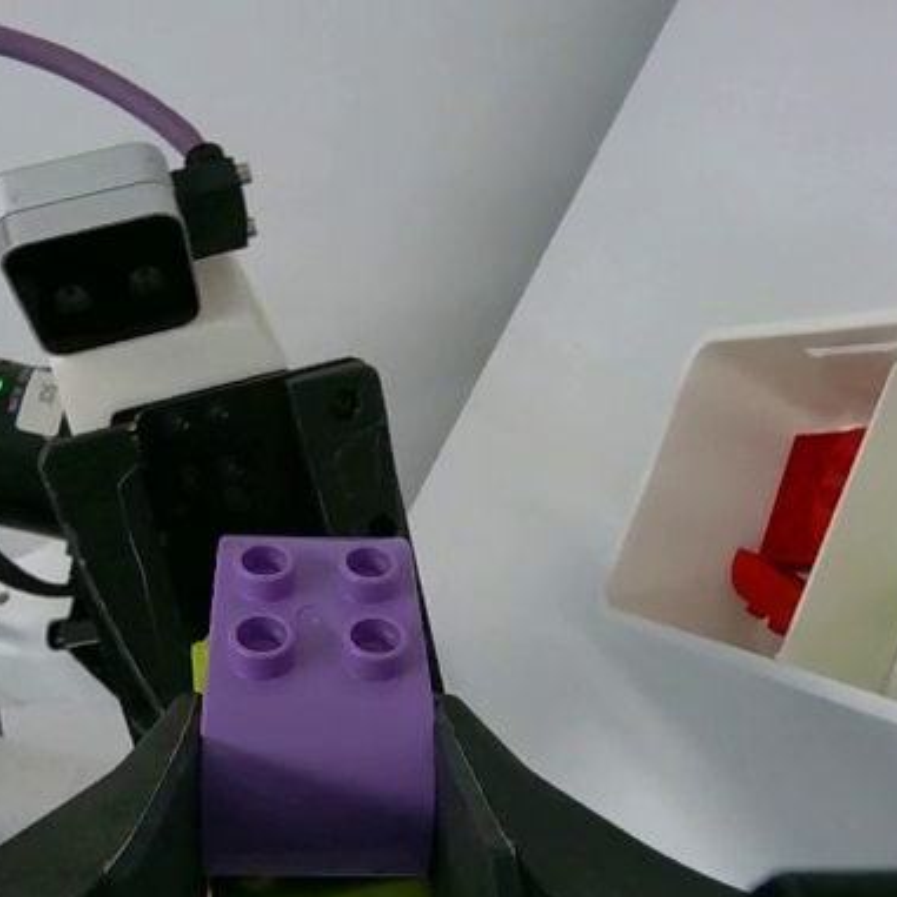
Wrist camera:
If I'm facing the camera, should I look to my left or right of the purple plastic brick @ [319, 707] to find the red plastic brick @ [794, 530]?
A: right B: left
B
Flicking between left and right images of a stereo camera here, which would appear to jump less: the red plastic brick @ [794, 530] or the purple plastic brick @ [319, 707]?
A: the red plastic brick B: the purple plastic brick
A
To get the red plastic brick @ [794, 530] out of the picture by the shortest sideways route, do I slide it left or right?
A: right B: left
A
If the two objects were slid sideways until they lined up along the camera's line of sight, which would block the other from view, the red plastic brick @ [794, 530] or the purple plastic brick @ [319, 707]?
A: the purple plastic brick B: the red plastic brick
A
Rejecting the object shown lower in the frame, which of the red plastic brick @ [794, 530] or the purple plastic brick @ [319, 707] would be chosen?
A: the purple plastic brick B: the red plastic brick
B
